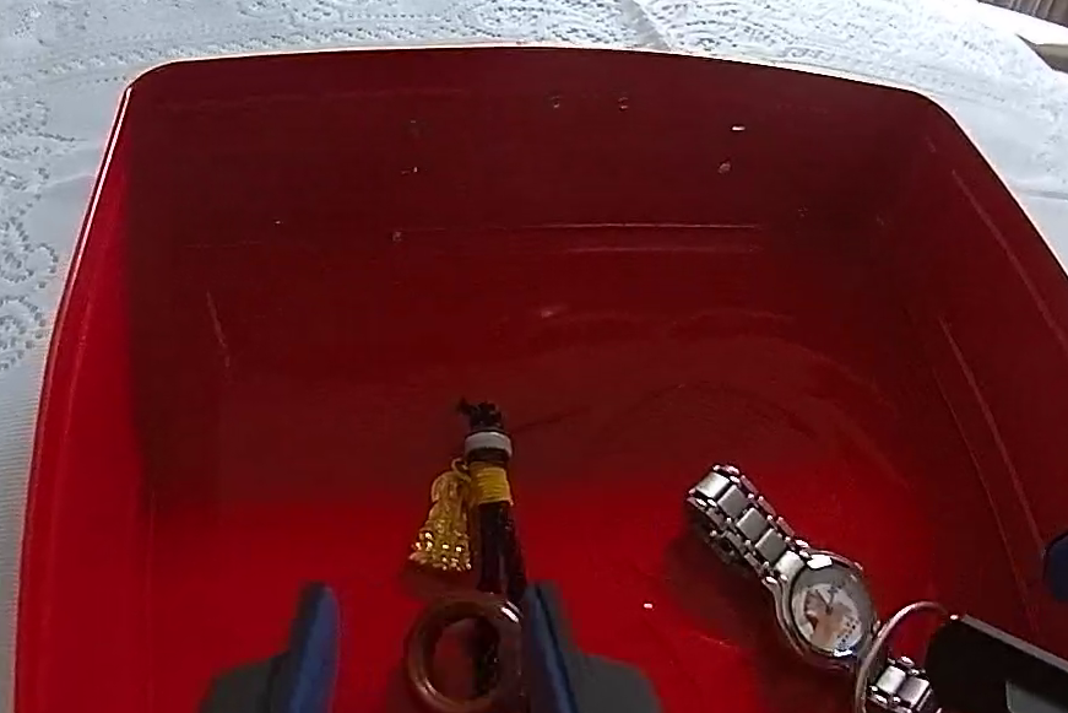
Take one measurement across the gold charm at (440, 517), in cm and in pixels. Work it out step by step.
Actual span ≈ 2.3 cm
Edge pixels: (440, 475), (440, 572)
Apparent span = 572 - 475 = 97 px
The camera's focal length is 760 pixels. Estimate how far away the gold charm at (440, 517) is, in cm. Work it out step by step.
Distance = focal length · actual span / apparent span = 760 · 2.3 / 97 = 18.0 cm
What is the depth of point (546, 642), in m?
0.100
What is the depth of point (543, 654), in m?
0.098
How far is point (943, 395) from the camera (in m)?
0.206
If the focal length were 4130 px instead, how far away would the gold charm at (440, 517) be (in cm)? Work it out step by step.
Distance = focal length · actual span / apparent span = 4130 · 2.3 / 97 = 97.9 cm
